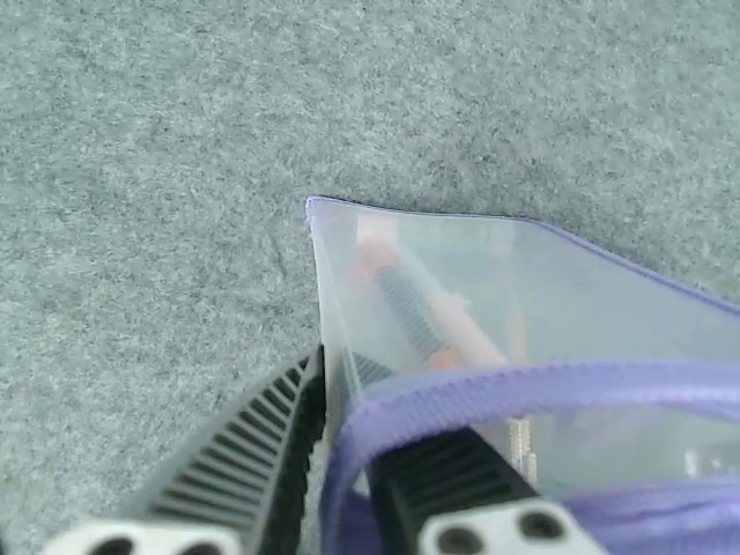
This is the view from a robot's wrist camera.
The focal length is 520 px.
how far is it the surface at (278,285) to the surface at (158,345)
Give it in cm.
=> approximately 6.6 centimeters
Let me know the depth of the surface at (303,135). Give it in cm.
=> approximately 28.8 centimeters
What is the depth value of the surface at (248,64)? Give it in cm.
=> approximately 28.7 centimeters
How far is the surface at (224,376) from where the picture was taken? Give it in cm.
=> approximately 26.9 centimeters
Depth estimate for the surface at (95,232), please. Give it in cm.
=> approximately 26.5 centimeters
Say the depth of the surface at (671,52). Give it in cm.
=> approximately 33.5 centimeters
